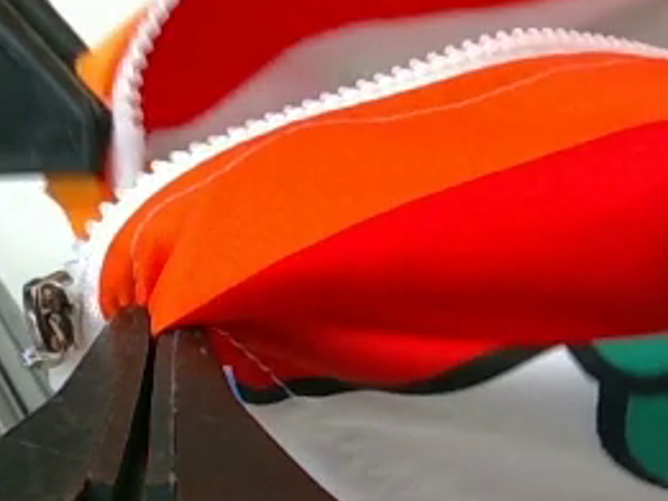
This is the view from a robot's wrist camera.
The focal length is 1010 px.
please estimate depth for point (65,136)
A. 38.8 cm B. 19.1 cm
B. 19.1 cm
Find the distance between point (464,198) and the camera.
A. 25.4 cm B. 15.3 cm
B. 15.3 cm
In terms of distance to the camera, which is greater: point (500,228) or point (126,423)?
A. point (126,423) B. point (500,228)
B. point (500,228)
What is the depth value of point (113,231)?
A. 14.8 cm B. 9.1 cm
A. 14.8 cm
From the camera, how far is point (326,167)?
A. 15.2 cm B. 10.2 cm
A. 15.2 cm
